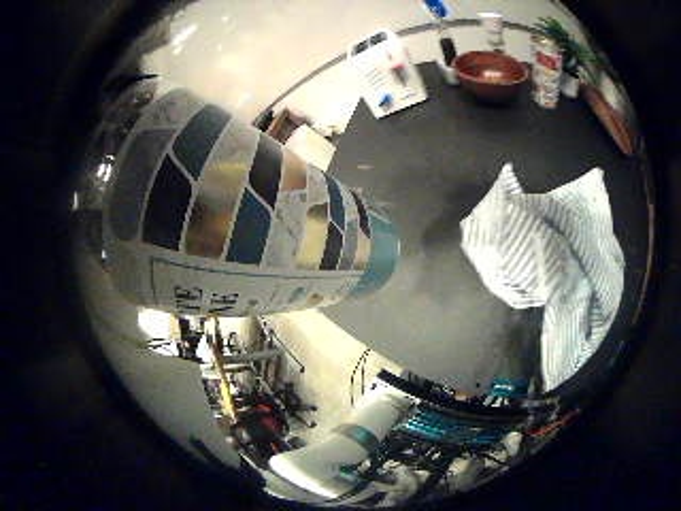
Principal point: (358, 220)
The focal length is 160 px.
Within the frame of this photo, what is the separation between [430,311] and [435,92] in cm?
53.7

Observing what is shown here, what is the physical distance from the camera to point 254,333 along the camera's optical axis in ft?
5.995

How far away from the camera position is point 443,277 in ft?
0.780

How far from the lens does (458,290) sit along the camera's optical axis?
218 millimetres

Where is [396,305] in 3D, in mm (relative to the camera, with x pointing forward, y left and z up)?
(264, -65, -163)

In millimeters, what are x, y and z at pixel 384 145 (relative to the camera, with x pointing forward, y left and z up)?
(393, -59, 183)

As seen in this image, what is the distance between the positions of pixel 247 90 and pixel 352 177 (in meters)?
1.209

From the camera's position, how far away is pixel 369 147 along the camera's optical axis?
0.420 meters

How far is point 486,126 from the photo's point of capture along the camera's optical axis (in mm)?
258

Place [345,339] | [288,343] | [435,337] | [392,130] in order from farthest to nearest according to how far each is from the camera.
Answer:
[288,343] > [345,339] > [392,130] > [435,337]

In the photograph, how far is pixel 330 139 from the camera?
3.823 feet

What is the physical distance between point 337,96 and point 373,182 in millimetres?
744

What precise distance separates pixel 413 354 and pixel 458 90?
620 mm

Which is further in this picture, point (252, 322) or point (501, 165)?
point (252, 322)

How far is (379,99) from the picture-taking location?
1.206ft

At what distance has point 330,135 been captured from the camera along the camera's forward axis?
1.136 meters

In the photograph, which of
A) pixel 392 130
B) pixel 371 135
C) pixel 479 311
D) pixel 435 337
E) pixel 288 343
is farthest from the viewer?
pixel 288 343

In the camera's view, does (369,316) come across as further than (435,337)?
Yes

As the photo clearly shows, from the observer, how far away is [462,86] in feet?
0.811

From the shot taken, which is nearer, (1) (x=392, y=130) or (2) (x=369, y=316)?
(2) (x=369, y=316)

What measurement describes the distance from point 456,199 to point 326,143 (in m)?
0.914

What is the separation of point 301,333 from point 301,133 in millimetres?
1824

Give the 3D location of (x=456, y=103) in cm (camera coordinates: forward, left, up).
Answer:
(31.1, -24.2, 28.7)
